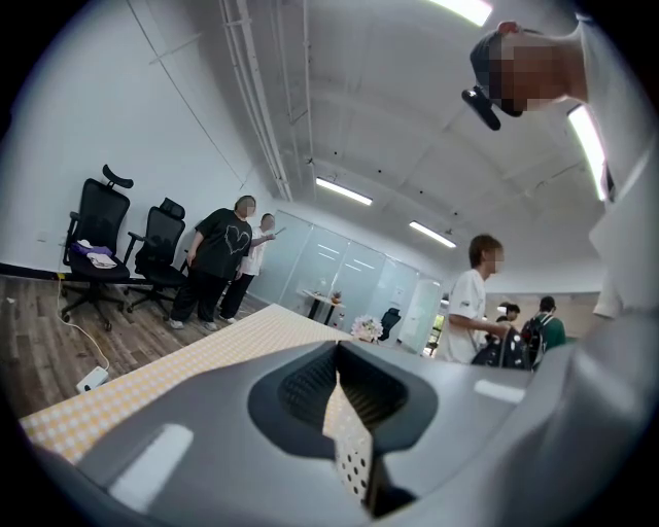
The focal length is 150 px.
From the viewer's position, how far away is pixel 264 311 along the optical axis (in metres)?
0.786

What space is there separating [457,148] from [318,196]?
3.191 meters

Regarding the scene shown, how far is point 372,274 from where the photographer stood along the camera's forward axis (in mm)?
3768

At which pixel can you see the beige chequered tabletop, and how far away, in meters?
(206, 354), 0.277 meters

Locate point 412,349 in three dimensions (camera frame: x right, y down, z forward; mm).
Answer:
(2216, 2401, 3704)

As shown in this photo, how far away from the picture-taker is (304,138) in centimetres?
273.1

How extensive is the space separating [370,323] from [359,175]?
3.053 metres

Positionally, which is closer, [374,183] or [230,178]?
[230,178]

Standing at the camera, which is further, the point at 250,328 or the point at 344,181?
the point at 344,181

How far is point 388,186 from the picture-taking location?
2993 millimetres

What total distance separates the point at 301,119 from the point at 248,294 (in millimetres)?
3910

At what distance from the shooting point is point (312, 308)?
297.5 cm

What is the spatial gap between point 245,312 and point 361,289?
8.402 ft

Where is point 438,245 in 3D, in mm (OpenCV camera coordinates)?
(3109, -514, 4047)

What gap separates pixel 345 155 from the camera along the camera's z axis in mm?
2932

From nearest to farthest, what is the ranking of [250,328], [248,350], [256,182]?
1. [248,350]
2. [250,328]
3. [256,182]

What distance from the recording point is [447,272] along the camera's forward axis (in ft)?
13.064

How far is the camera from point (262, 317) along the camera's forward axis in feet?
2.249
